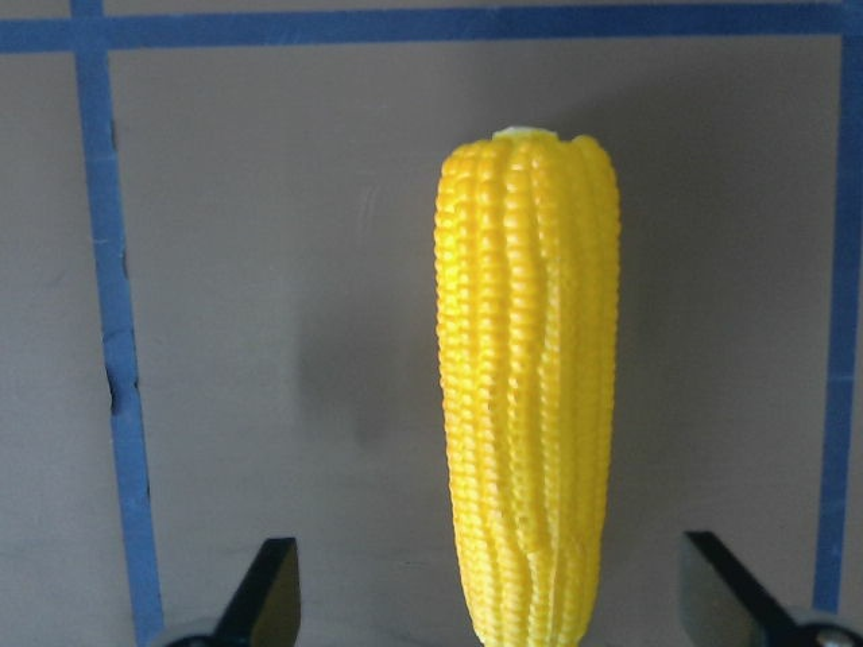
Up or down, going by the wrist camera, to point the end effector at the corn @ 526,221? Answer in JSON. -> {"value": "up"}
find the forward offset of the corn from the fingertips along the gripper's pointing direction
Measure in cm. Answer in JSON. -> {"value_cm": 1.0}
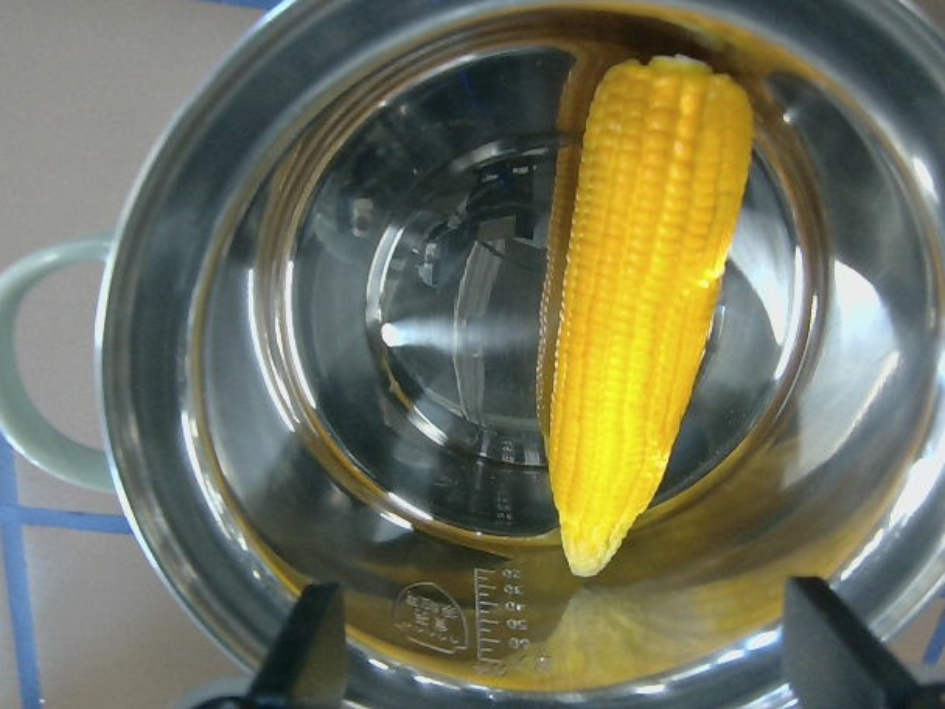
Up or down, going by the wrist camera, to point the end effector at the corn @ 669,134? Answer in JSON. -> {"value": "up"}
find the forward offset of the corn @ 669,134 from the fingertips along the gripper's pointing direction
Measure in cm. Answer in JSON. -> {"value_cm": 4.1}
